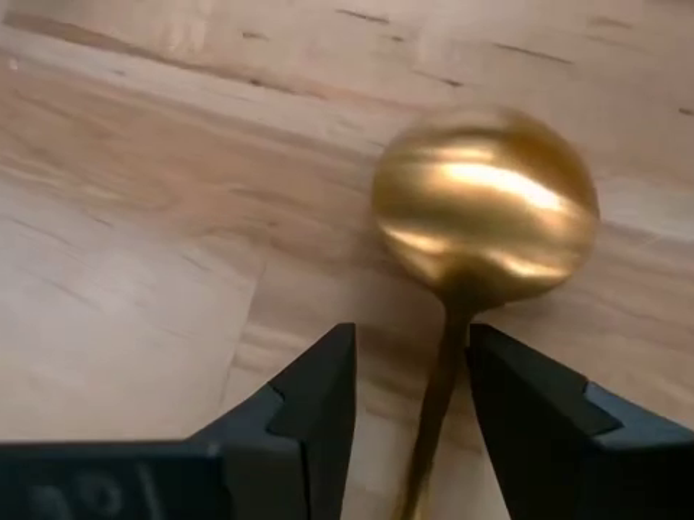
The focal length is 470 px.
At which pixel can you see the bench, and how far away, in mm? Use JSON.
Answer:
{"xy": [78, 217], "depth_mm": 125}

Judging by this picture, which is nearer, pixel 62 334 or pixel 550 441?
pixel 550 441

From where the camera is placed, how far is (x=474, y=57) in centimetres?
11.4

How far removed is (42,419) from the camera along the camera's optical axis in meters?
0.120

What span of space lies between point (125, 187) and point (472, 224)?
0.089 meters

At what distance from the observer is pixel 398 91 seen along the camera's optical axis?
11.6 cm

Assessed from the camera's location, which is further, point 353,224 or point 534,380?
point 353,224

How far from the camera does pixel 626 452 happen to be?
0.161 ft

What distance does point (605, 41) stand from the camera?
0.361ft

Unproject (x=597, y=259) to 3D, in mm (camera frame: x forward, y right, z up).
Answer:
(104, 58, 0)

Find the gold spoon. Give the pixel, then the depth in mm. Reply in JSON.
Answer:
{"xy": [485, 204], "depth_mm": 95}

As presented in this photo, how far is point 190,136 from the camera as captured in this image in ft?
0.404

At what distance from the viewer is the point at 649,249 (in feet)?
0.338

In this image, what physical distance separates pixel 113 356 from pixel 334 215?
6.5cm

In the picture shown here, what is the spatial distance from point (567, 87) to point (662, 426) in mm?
83

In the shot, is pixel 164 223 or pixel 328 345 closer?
pixel 328 345

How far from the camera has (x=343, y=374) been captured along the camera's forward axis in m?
0.082

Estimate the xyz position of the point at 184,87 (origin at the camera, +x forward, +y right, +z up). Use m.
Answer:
(0.125, -0.042, 0.045)

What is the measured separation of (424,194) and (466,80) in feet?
0.123
